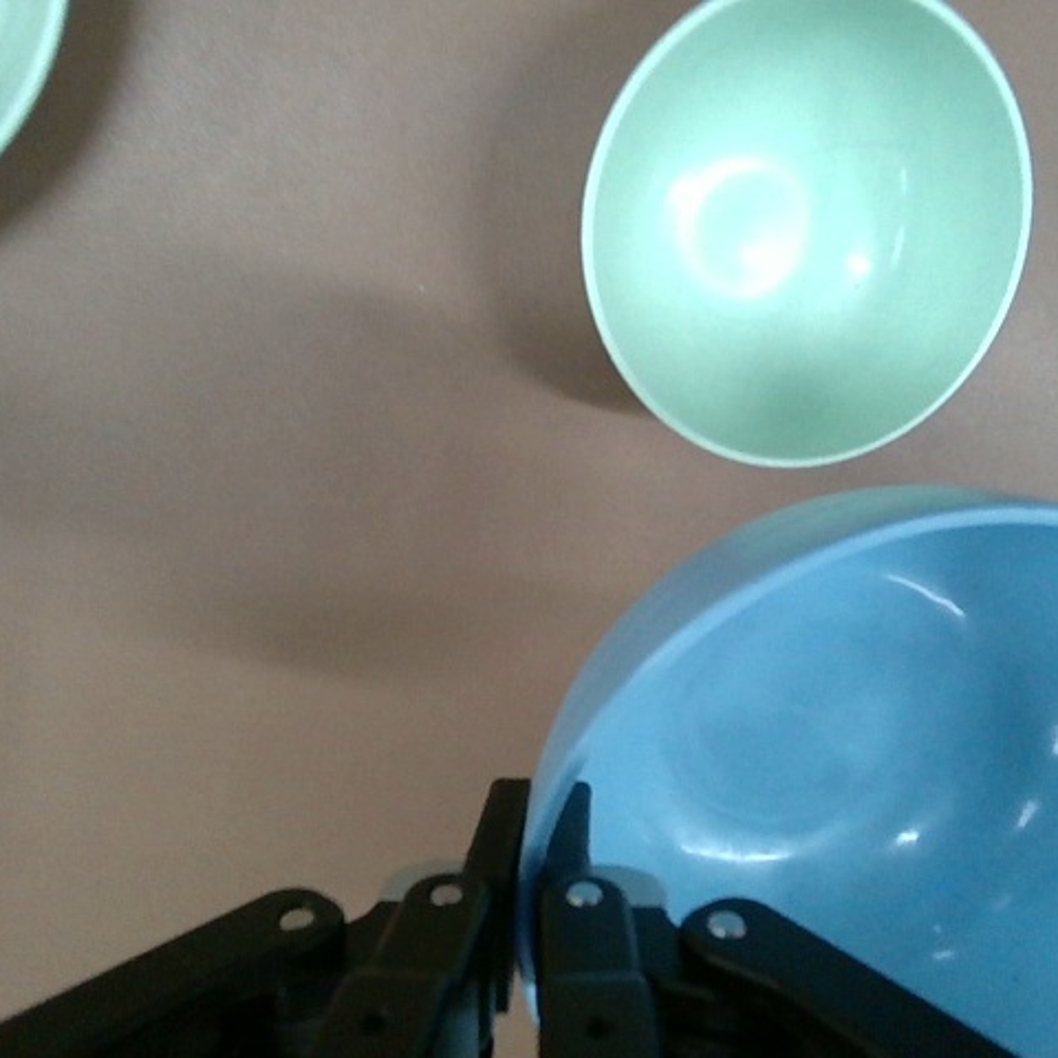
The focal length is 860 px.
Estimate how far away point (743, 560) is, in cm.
12.7
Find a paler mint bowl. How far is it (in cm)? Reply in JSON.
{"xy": [805, 223], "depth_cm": 28.9}
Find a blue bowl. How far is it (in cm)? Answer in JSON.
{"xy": [940, 750], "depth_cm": 18.4}
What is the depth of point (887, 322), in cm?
28.6
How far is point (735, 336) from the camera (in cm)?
29.4
